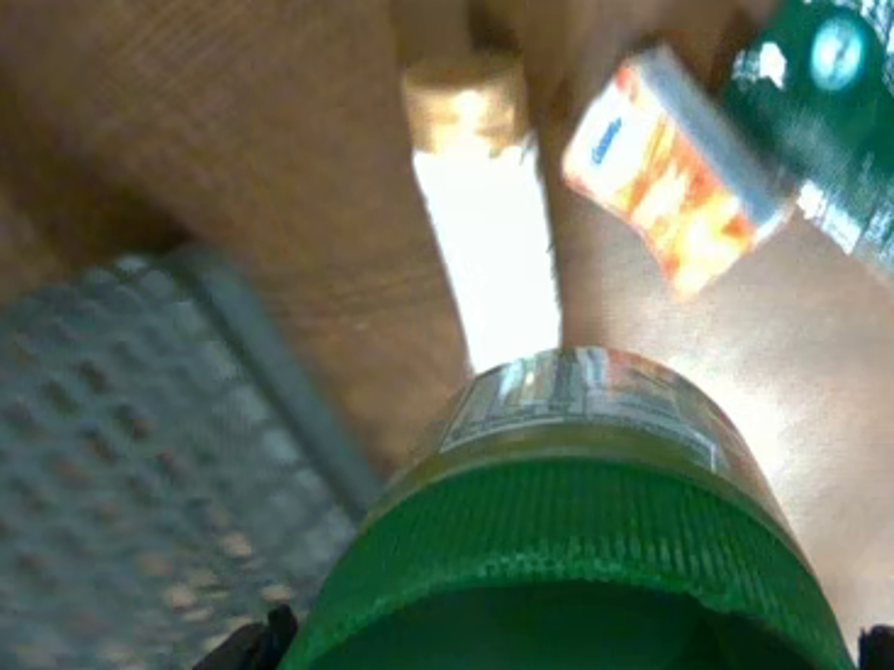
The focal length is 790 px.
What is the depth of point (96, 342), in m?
0.47
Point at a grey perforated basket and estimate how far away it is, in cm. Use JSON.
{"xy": [84, 483], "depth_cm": 45.4}
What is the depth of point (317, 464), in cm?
57.3
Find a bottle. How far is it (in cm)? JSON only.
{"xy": [473, 137], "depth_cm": 29.4}
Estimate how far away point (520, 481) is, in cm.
8.2
